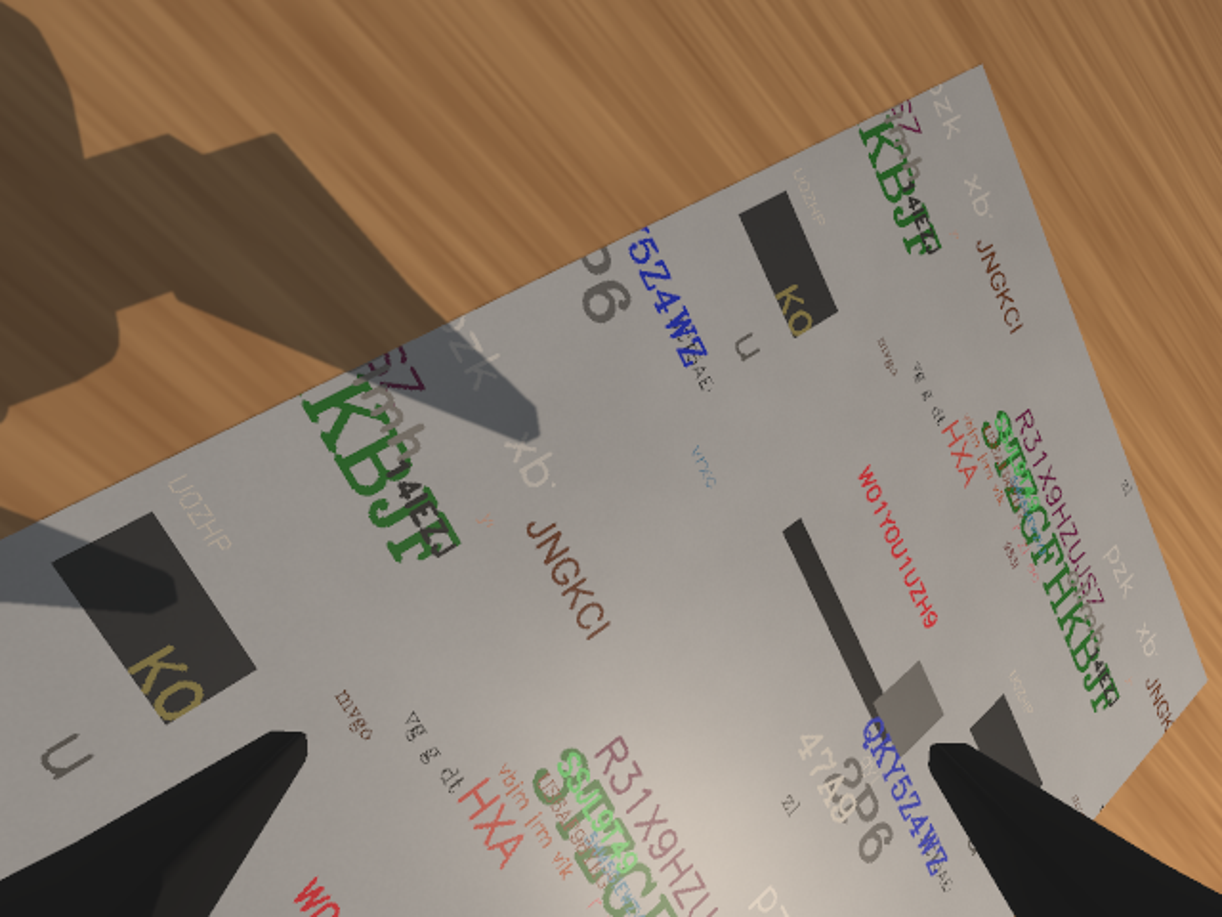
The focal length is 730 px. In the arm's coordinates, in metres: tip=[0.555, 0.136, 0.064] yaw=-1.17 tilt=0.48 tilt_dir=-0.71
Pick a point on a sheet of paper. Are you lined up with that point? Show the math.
Sheet of paper: pixel (638, 574)
Where the gripper would land: (519, 669)
Gap right in the picture ≈ 0.027 m
Gap up in the picture ≈ 0.017 m
Picture right, in the arm's axes = (cos(yaw), sin(yaw)) = (cos(-1.17), sin(-1.17)) = (0.390, -0.921)
Picture up, in the arm's axes = (-sin(yaw), cos(yaw)) = (0.921, 0.390)
Move = gap right × picture right + gap up × picture up = 0.027 × (0.390, -0.921) + 0.017 × (0.921, 0.390) = (0.026, -0.018) m
Target = tip + move = (0.555, 0.136) + (0.026, -0.018) = (0.581, 0.118) m
Distance to move = √(0.026² + (-0.018)²) = 0.032 m
Lined up (within 0.02 m)? 0.032 ≥ 0.02, so no
